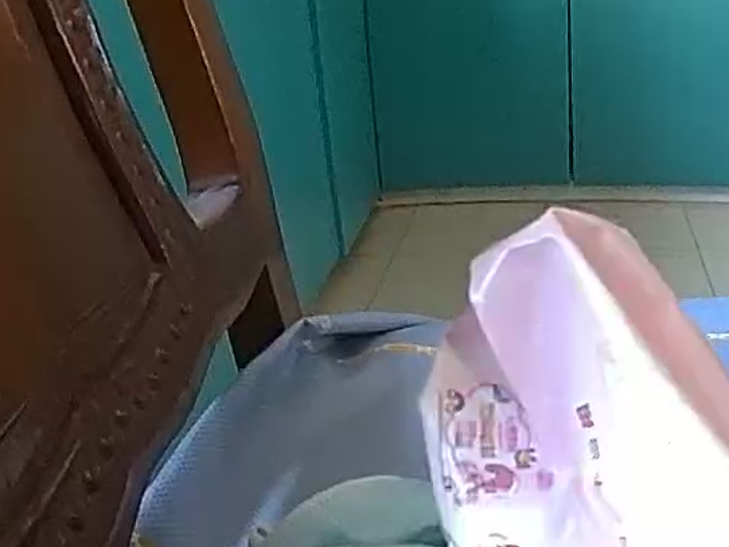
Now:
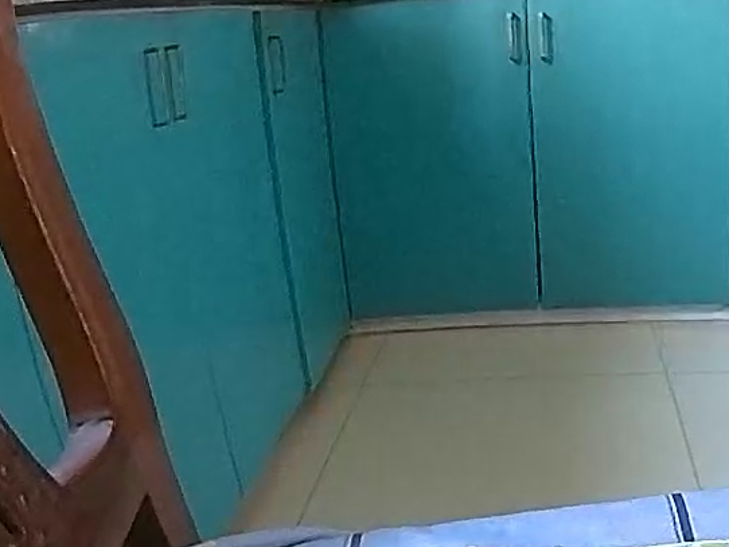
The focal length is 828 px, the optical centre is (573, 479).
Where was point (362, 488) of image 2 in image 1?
hidden
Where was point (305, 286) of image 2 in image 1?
[340, 154]
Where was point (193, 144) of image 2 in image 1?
[241, 3]
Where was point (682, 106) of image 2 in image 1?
out of view
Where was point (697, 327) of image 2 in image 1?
[726, 209]
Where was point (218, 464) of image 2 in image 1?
hidden
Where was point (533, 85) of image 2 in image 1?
out of view
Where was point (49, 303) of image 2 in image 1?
[181, 69]
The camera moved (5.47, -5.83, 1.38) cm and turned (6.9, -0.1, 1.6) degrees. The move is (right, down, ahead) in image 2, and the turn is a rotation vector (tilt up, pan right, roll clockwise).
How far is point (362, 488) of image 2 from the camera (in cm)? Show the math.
Same point in image 1: hidden, so can't triangulate
Depth by eye ≈ 125.8 cm
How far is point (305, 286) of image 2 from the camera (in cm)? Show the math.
Same point in image 1: (340, 154)
Lens distortion: too large to triangulate
Depth by eye ≈ 143.6 cm
